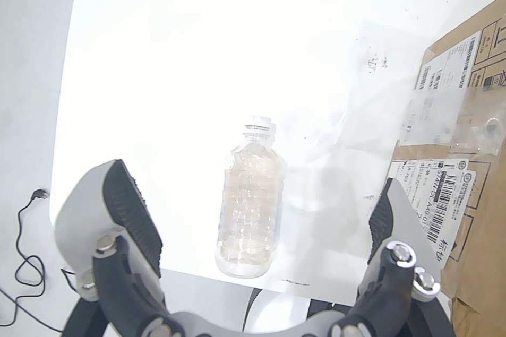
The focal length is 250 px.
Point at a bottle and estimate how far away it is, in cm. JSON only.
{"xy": [253, 180], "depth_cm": 25.0}
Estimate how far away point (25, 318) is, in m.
1.033
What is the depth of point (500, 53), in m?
0.175
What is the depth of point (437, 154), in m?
0.228
